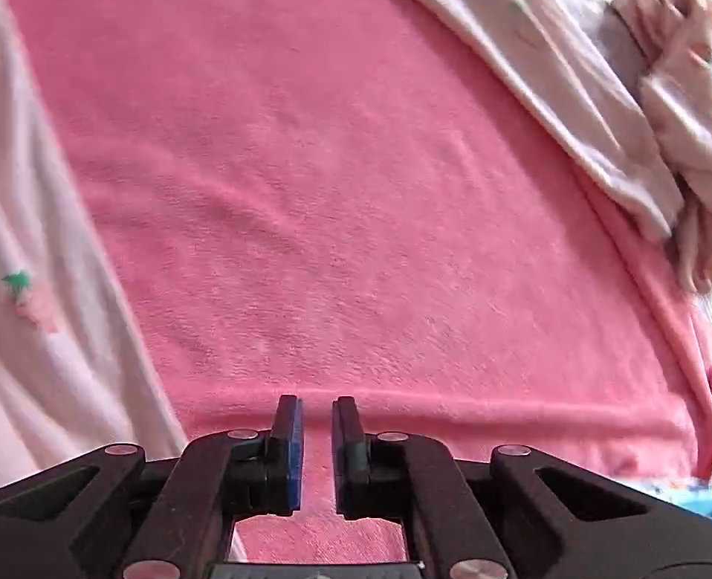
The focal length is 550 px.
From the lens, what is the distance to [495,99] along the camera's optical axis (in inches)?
14.53

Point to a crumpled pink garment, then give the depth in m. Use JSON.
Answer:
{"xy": [693, 124], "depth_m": 0.387}

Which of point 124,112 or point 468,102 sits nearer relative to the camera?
point 124,112

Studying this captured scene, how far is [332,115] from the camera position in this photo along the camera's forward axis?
31.7cm

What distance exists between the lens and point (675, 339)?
41.6 centimetres

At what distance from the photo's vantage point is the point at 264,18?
305 mm

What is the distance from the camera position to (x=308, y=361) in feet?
0.97

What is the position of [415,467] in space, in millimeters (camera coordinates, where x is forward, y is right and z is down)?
(86, 10, 28)

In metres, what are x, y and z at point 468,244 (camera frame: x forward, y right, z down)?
(0.346, 0.071, -0.028)

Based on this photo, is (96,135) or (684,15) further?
(684,15)

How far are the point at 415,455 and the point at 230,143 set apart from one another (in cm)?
24.1

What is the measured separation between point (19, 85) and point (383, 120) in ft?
0.70

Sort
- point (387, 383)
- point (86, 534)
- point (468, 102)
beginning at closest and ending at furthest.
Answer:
point (86, 534)
point (387, 383)
point (468, 102)

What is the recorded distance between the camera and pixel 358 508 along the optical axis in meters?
0.09

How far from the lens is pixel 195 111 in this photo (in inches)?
11.23

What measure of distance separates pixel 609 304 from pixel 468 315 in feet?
0.45

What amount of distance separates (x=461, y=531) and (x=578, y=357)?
13.59 inches

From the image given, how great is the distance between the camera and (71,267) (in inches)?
9.66
